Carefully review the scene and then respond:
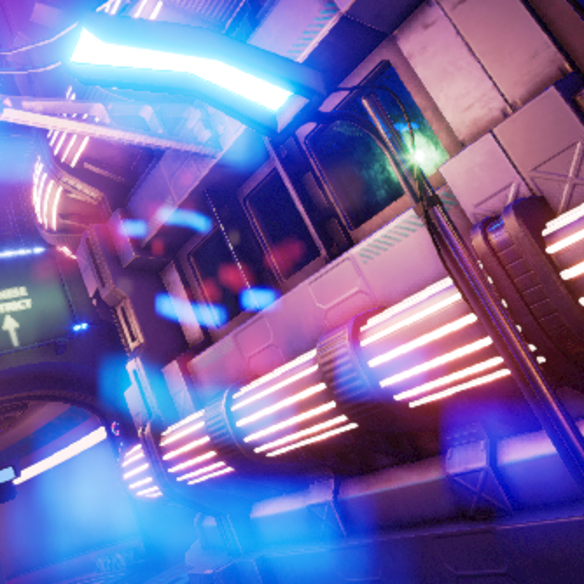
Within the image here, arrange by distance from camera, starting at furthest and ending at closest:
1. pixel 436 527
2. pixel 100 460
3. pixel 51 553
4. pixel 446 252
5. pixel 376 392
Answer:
pixel 51 553 > pixel 100 460 > pixel 436 527 > pixel 376 392 > pixel 446 252

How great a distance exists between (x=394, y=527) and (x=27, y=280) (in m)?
28.8

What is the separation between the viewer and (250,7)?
583 centimetres

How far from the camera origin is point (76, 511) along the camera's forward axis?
1553 inches

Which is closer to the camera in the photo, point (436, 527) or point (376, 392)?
point (376, 392)

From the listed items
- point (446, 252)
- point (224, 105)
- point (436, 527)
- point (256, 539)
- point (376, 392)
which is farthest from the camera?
point (256, 539)

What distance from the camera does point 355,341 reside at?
4492 millimetres

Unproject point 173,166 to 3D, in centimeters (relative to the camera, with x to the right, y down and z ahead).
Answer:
(-146, -153, 659)

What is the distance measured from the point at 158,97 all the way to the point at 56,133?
1.73 meters

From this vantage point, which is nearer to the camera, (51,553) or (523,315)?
(523,315)

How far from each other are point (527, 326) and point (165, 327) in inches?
200

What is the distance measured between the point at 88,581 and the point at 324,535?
35496 mm

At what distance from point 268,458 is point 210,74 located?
13.3 ft

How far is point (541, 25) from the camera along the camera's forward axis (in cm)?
418

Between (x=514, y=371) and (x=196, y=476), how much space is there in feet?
14.5

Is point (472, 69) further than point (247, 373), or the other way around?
point (247, 373)

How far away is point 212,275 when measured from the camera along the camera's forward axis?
7572 mm

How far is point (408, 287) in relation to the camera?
4755 mm

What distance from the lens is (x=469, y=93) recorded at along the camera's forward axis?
4573mm

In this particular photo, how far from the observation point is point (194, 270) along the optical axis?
7638mm

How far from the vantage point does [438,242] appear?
3399 millimetres

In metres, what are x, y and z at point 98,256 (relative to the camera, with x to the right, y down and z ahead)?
(-2.73, -0.51, 7.47)

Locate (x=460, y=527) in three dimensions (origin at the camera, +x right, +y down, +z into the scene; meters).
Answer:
(1.27, 1.85, 4.92)
